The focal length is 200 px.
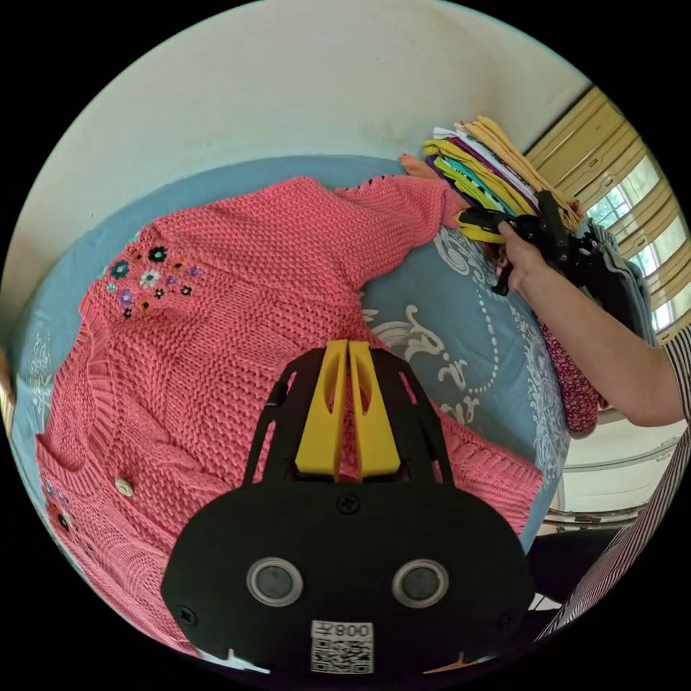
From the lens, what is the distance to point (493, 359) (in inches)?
12.63

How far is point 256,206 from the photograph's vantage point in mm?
218

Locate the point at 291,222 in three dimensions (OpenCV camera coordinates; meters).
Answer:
(-0.074, -0.172, 0.230)

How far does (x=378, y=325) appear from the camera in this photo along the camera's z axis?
26.0 centimetres

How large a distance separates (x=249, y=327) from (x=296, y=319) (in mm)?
48

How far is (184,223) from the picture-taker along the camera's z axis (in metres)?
0.177

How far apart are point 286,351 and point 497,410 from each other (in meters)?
0.360

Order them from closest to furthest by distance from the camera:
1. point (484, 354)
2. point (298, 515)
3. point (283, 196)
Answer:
point (298, 515) → point (283, 196) → point (484, 354)

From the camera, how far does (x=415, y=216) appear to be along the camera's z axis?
325 millimetres

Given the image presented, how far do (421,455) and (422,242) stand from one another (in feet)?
1.231

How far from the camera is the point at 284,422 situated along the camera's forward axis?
0.075 meters

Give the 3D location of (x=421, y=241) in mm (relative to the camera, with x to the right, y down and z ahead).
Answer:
(136, -204, 326)

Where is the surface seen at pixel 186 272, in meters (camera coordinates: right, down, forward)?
(-0.181, -0.090, 0.174)

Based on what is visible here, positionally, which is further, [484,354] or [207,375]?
[484,354]

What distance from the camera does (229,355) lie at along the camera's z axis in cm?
16.8

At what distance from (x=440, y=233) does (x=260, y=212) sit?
36.3 centimetres

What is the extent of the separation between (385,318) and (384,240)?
121mm

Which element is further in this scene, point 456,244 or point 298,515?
point 456,244

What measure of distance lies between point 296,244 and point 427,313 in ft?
0.697

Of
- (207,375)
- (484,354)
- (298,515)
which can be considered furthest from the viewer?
(484,354)

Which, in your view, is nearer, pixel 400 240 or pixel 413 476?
pixel 413 476

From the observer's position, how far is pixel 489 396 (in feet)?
0.972

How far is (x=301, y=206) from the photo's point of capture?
23.0 cm
